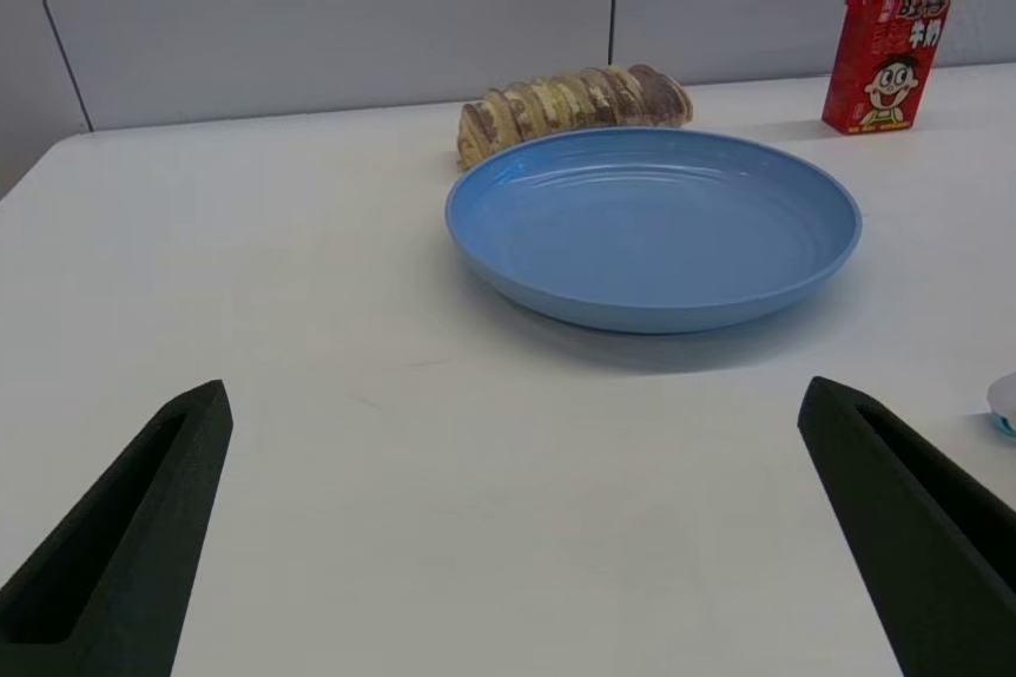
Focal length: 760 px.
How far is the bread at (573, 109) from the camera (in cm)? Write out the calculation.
Physical span ≈ 14.9 cm
Opposite edges: (458, 134), (681, 86)
Span in the image = √((681 − 458)² + (134 − 86)²) = 228 px
Depth = focal length × physical span ÷ span in the image = 760 × 14.9 ÷ 228 = 49.7 cm
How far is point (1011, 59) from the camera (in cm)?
59.4
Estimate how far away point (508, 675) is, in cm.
21.4
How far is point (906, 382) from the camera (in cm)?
30.1
